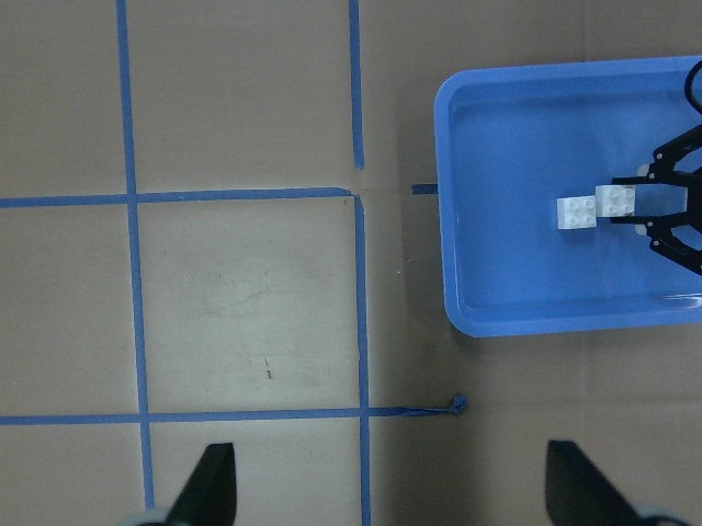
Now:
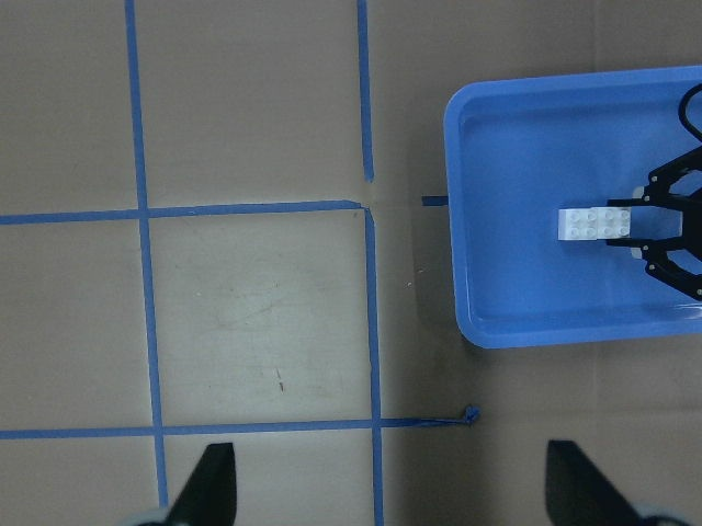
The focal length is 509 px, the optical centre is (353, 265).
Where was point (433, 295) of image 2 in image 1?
[423, 283]
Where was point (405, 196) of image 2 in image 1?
[395, 184]
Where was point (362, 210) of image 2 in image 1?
[352, 198]
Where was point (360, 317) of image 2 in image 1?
[349, 305]
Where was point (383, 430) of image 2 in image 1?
[370, 419]
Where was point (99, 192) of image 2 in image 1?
[87, 176]
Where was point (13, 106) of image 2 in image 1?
[2, 89]
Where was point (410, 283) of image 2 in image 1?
[400, 271]
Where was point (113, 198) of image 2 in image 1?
[101, 183]
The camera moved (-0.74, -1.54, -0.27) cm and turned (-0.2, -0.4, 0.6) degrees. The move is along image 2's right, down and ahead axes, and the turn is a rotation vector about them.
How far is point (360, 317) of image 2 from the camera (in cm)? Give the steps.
Match in image 1: (349, 305)
Lens distortion: small
Corrected for the turn = (349, 305) rotated by (0.2, 0.4, -0.6) degrees = (353, 303)
Disparity in y = 303 - 317 = -14 px
Pixels from centre = 303 - 265 = 38 px
Depth = (focal length · move down - pixels from centre · move ahead) / disparity = (509 · (-1.54) - 38 · (-0.27)) / (-14) = (-783.86 - (-10.26)) / (-14) = -773.6 / (-14) = 55.3 cm
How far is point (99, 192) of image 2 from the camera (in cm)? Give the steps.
Match in image 1: (87, 176)
Lens distortion: small
Corrected for the turn = (87, 176) rotated by (0.2, 0.4, -0.6) degrees = (90, 177)
Disparity in y = 177 - 192 = -15 px
Pixels from centre = 177 - 265 = -88 px
Depth = (focal length · move down - pixels from centre · move ahead) / disparity = (509 · (-1.54) - (-88) · (-0.27)) / (-15) = (-783.86 - 23.76) / (-15) = -807.62 / (-15) = 53.8 cm
